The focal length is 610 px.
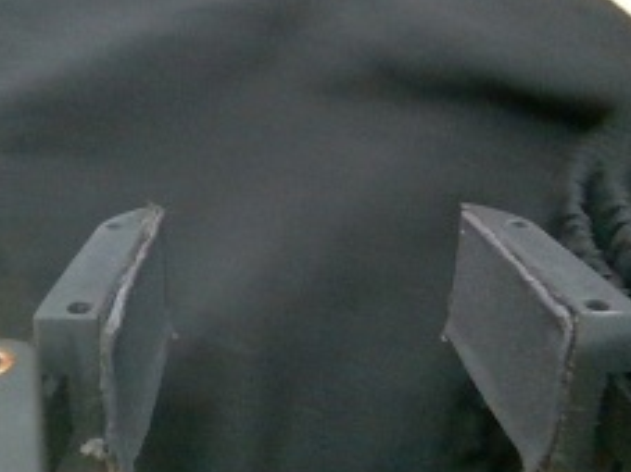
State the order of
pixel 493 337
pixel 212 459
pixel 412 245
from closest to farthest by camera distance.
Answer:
1. pixel 493 337
2. pixel 212 459
3. pixel 412 245

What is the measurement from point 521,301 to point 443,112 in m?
0.142

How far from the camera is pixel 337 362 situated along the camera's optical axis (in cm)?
15.4

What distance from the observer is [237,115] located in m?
0.195

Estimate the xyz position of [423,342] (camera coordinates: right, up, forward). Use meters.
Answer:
(0.029, -0.029, 0.167)

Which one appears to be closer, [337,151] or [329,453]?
[329,453]

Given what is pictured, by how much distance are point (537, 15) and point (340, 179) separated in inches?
5.00

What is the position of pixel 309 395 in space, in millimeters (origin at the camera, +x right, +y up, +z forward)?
(-2, -38, 146)

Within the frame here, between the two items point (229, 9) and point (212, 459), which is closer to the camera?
point (212, 459)

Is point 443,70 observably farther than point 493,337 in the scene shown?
Yes

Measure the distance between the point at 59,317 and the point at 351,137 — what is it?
0.475 feet

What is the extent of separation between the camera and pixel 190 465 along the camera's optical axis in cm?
12.5

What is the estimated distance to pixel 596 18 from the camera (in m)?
0.261

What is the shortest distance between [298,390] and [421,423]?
30 millimetres

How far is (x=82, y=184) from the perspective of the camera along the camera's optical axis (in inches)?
6.68

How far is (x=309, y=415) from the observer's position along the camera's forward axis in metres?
0.142

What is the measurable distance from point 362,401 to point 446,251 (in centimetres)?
5.8

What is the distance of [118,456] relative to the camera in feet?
0.235

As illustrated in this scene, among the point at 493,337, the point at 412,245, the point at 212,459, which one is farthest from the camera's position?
the point at 412,245

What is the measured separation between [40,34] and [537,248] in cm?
17.7

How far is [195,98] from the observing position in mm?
194

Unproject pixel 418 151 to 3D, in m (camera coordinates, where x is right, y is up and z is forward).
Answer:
(0.033, 0.028, 0.201)

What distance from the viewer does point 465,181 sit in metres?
0.200
